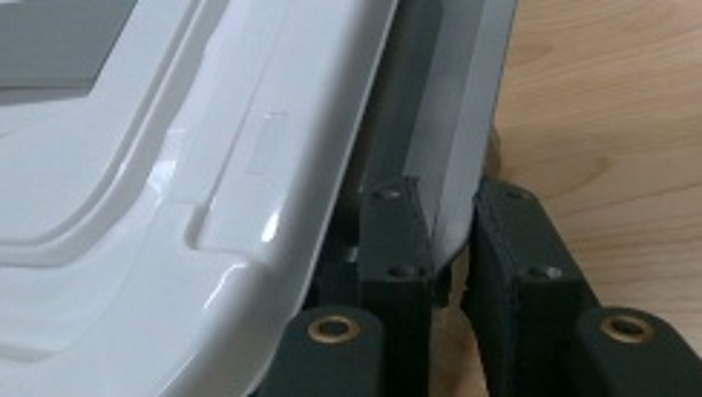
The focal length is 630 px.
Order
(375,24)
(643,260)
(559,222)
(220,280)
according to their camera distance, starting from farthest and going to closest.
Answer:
1. (559,222)
2. (643,260)
3. (375,24)
4. (220,280)

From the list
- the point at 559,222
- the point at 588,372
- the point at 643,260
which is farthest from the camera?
the point at 559,222

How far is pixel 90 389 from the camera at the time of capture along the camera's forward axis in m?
0.091

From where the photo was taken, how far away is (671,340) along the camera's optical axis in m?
0.067

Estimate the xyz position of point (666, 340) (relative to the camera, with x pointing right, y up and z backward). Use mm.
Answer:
(35, -16, -67)

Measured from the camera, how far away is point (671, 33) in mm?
224

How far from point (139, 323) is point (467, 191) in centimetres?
5.4

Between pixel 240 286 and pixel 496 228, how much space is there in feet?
0.120

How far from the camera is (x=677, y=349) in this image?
65 mm

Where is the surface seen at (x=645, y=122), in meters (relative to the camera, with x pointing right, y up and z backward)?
(0.103, 0.027, -0.212)

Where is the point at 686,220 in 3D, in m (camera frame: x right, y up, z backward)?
(0.105, -0.007, -0.188)

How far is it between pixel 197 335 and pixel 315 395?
31mm

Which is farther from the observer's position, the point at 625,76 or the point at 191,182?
the point at 625,76

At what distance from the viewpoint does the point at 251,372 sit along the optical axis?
0.091 meters

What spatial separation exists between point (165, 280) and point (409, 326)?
39 millimetres

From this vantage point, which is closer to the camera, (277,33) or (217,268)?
(217,268)

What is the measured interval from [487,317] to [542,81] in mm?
180

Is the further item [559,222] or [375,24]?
[559,222]

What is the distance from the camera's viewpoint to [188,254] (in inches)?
3.73

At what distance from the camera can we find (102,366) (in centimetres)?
9.2

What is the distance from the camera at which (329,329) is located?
7.5cm

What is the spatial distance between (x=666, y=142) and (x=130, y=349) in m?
0.183

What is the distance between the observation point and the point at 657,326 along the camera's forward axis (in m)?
0.070
